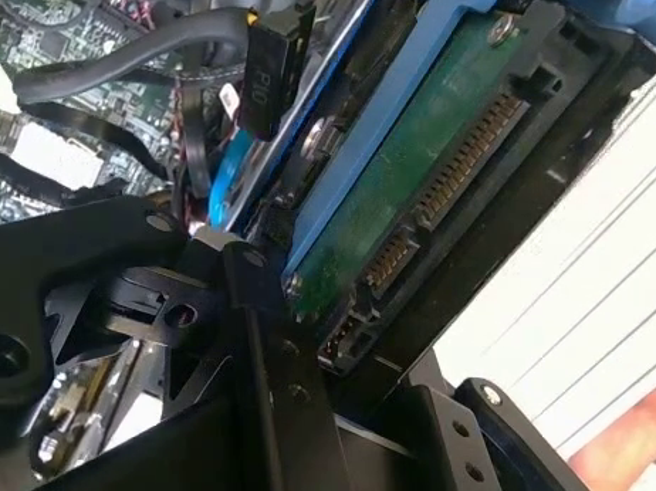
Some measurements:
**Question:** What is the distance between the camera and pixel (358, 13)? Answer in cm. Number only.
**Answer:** 15.7

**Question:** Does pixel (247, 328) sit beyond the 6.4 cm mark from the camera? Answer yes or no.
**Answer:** yes

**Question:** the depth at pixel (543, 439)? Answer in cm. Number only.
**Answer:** 11.0

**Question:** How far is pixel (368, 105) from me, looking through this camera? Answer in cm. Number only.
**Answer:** 13.1

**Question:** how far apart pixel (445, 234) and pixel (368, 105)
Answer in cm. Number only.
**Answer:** 4.7

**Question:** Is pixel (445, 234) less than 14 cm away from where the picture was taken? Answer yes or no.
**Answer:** yes

